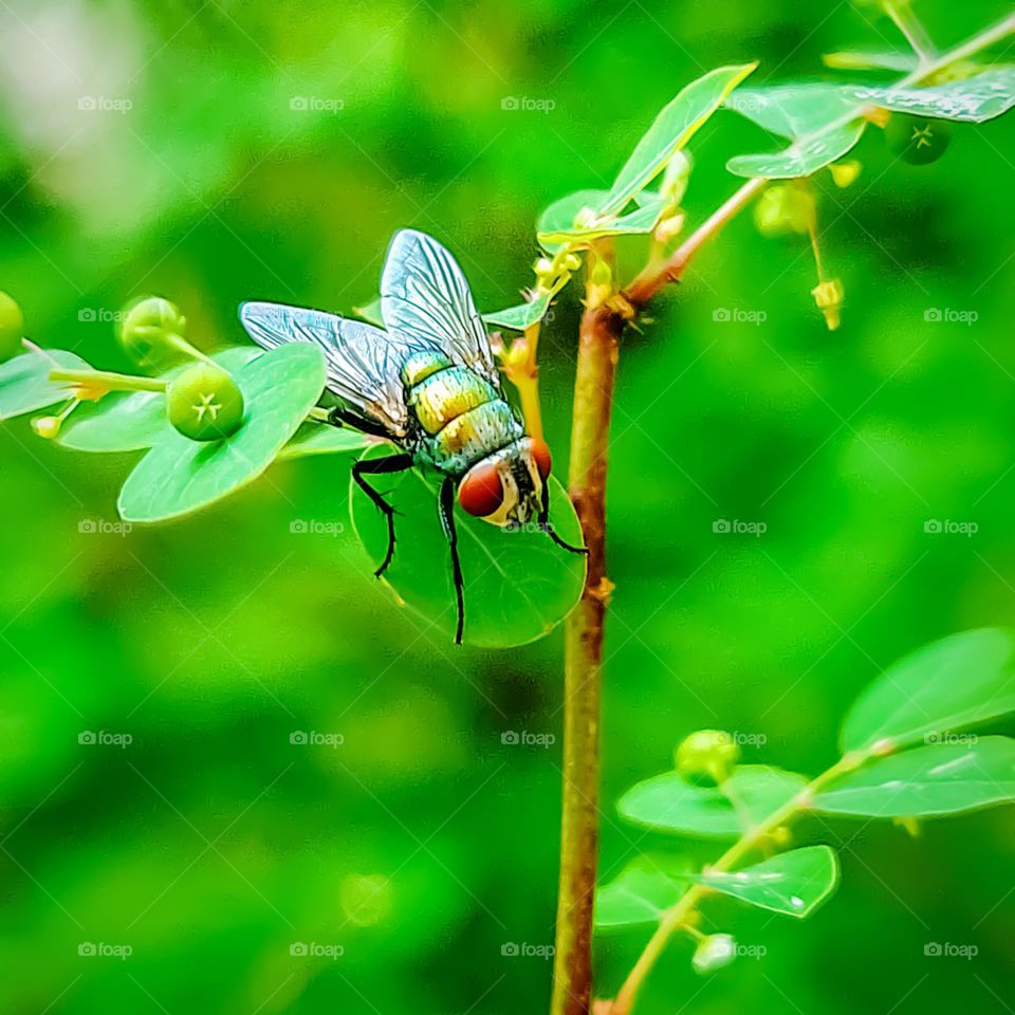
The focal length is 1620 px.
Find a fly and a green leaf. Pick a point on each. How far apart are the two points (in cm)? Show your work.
Fly: at (424, 394), depth ≈ 5.7 cm
Green leaf: at (487, 558), depth ≈ 5.6 cm
Offset in the image plane ≈ 0.6 cm
Depth offset = 5.7 - 5.6 = 0.1 cm
Distance = sqrt(offset in the image plane^2 + depth offset^2) = sqrt(0.6^2 + 0.1^2) = 0.6 cm
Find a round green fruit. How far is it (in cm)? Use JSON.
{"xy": [204, 403], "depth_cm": 5.0}
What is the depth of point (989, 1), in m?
0.08
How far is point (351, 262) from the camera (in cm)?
7.6
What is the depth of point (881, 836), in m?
0.08
